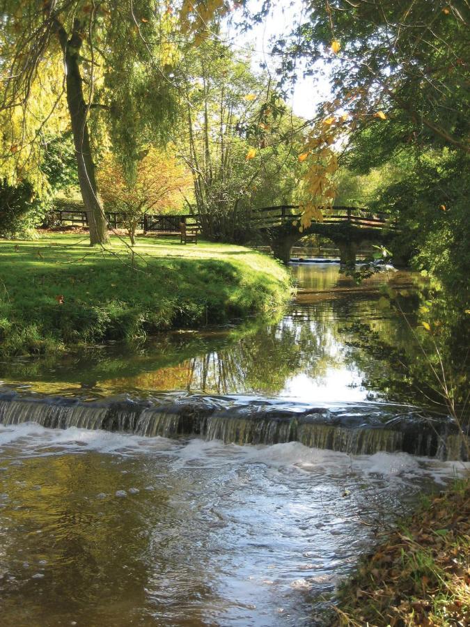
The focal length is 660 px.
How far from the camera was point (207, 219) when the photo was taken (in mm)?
35469

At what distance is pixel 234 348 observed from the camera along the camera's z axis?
47.8 ft

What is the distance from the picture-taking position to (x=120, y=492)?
23.6 ft

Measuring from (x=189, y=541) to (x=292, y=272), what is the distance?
28.9 m

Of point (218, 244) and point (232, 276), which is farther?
point (218, 244)

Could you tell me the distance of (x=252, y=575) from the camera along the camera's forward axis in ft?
18.0

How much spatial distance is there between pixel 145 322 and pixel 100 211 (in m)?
11.6

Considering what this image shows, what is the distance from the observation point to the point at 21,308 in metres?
14.1

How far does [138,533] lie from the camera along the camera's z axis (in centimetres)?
621

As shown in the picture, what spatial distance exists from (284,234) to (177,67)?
3347 centimetres

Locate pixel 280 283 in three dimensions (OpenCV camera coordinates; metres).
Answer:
(1.67, -1.12, 24.44)

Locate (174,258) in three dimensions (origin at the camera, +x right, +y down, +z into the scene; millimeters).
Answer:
(-1929, -1763, 21047)

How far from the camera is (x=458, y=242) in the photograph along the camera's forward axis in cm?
1398

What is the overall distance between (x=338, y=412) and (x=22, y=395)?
16.0 ft

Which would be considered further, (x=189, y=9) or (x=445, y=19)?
(x=445, y=19)

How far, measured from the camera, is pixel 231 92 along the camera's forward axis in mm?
31594

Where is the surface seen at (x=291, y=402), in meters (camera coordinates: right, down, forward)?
(0.84, 1.33, 9.90)

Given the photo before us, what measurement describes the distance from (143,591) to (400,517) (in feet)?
8.29

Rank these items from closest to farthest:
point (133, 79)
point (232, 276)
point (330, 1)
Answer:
point (330, 1)
point (133, 79)
point (232, 276)

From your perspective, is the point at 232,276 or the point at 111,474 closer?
the point at 111,474

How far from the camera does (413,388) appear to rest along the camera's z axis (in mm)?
11180

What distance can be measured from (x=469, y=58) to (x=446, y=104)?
119 cm

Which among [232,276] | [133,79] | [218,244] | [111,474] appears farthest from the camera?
[218,244]
